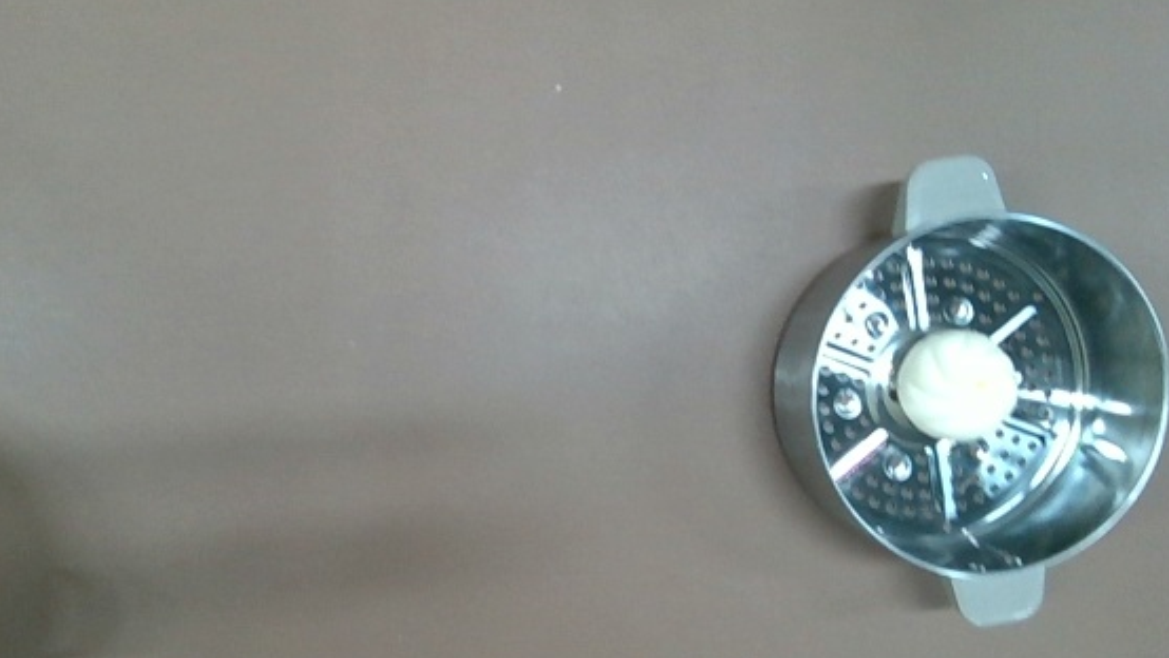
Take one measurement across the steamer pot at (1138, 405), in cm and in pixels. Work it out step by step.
Real size ≈ 25.4 cm
Edges: (828, 268), (1128, 508)
Size in the image = √((1128 - 828)² + (508 - 268)²) = 384 px
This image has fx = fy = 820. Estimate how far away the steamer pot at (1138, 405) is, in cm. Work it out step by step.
Distance from the camera = focal length · real size / size in the image = 820 · 25.4 / 384 = 54.2 cm
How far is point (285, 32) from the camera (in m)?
0.568
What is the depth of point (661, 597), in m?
0.606
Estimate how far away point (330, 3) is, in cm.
56.8
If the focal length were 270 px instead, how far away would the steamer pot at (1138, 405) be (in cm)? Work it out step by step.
Distance from the camera = focal length · real size / size in the image = 270 · 25.4 / 384 = 17.9 cm
